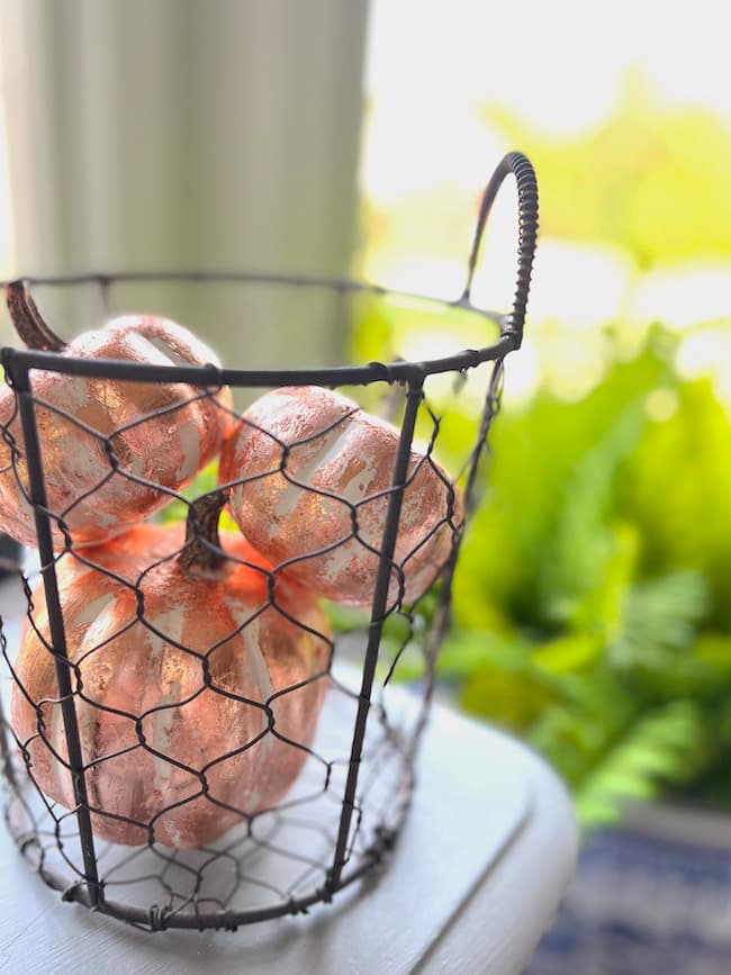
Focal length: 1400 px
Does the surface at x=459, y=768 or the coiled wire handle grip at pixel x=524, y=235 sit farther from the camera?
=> The surface at x=459, y=768 is deeper.
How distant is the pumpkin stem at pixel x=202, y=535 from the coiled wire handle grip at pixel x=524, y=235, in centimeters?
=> I get 12.9 centimeters.
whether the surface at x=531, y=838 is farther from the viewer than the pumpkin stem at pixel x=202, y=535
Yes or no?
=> yes
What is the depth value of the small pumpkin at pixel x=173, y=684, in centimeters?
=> Looks like 40.5 centimeters.
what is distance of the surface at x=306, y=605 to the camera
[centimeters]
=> About 44.8 centimeters from the camera.
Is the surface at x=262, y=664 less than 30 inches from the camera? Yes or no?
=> yes
